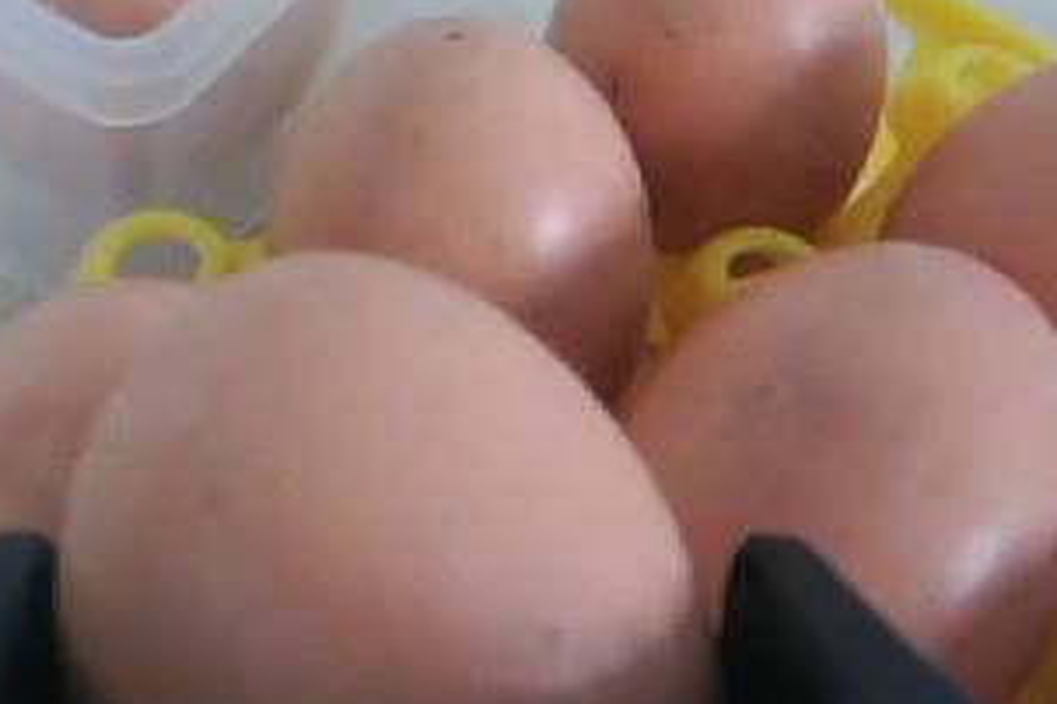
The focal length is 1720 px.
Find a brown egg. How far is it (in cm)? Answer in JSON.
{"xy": [386, 639], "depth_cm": 9.2}
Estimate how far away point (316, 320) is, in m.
0.10
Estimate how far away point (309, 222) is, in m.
0.17
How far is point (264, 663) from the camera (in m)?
0.09
